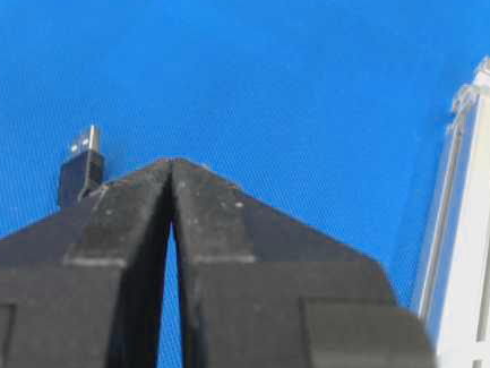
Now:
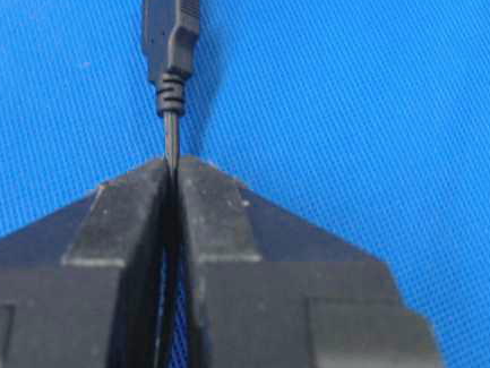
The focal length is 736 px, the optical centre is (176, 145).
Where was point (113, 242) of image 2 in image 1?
on the gripper
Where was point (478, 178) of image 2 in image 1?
hidden
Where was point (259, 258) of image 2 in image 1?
on the gripper
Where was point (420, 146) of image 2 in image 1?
hidden
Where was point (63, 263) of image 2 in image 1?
on the gripper
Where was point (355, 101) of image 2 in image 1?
hidden
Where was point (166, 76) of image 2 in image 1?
hidden
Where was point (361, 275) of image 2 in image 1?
on the gripper
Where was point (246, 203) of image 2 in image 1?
on the gripper
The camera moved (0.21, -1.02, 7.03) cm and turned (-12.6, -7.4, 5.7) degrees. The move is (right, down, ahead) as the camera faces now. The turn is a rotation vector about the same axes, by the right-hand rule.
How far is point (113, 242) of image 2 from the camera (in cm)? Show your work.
Same point in image 1: it moves with the camera, so can't triangulate
Depth: about 10.2 cm
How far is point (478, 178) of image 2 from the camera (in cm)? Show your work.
Same point in image 1: hidden, so can't triangulate
Depth: about 17.5 cm
